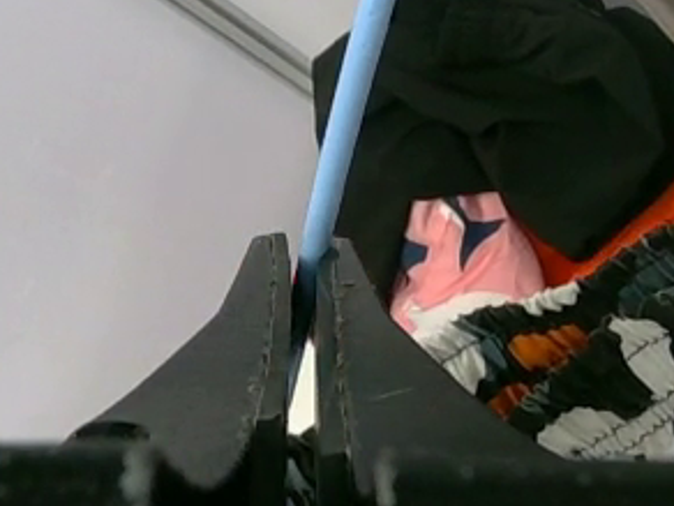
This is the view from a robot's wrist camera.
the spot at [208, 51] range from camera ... 38 inches
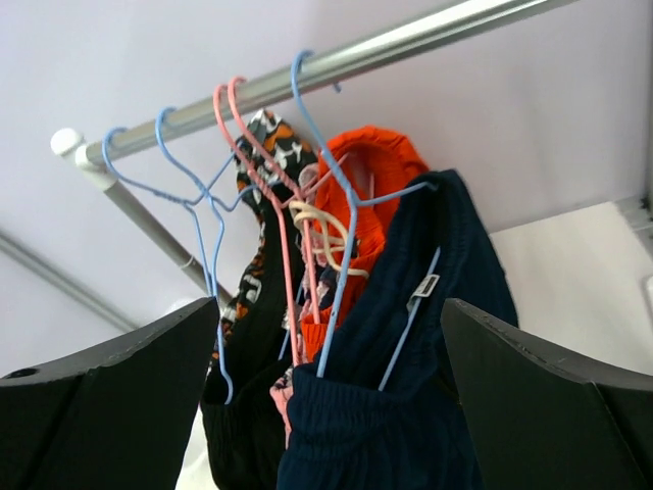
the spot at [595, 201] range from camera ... 27 inches
